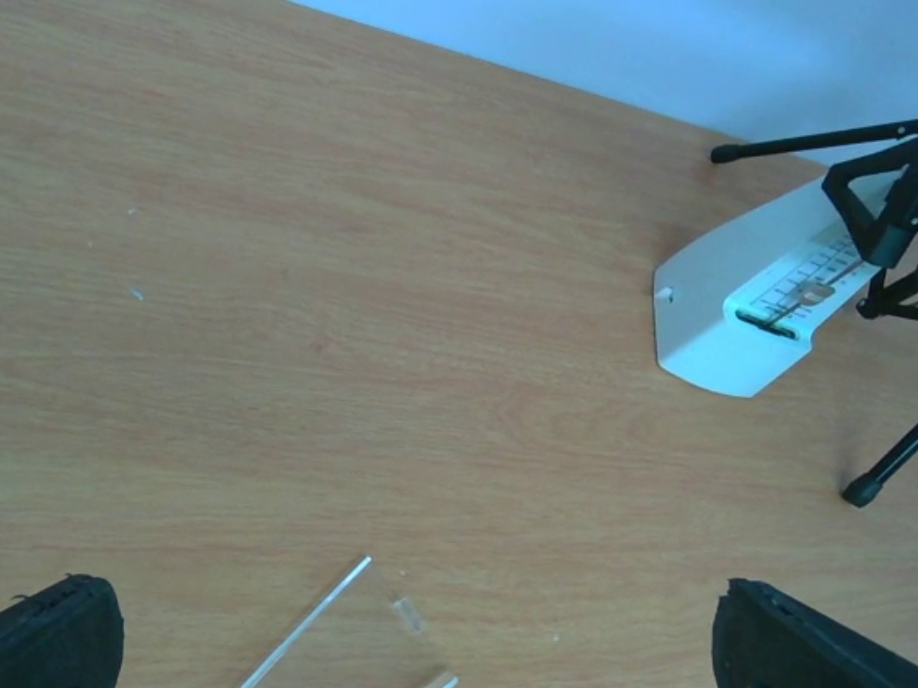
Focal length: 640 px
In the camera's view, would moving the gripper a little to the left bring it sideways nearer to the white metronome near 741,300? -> No
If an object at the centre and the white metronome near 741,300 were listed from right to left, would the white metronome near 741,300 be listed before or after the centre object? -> Before
